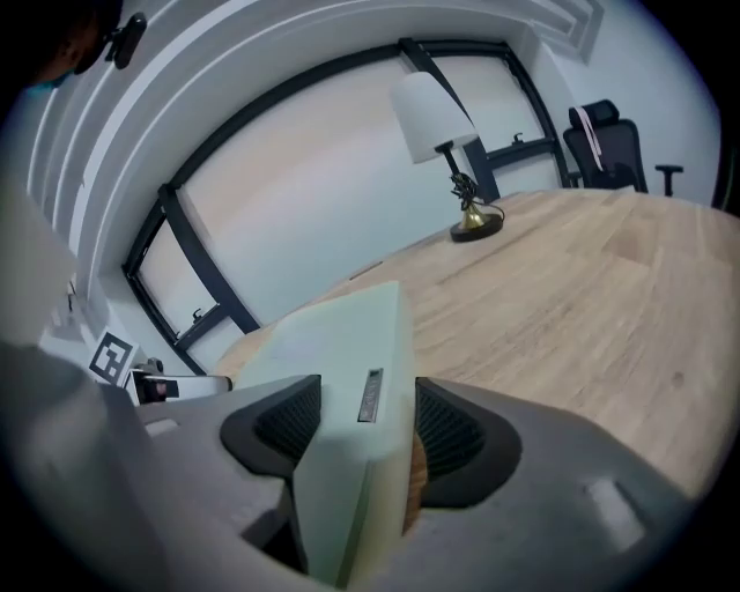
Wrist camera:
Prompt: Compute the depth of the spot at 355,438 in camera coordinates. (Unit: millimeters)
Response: Looks like 73 mm.

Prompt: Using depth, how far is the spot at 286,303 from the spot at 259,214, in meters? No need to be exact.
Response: My estimate is 0.52 m.

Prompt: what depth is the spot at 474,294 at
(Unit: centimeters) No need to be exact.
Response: About 21 cm from the camera.

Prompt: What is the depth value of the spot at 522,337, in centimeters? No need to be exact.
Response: I'd estimate 13 cm.

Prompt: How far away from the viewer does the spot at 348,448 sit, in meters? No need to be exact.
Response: 0.07 m from the camera.

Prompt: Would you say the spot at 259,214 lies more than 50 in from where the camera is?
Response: No.

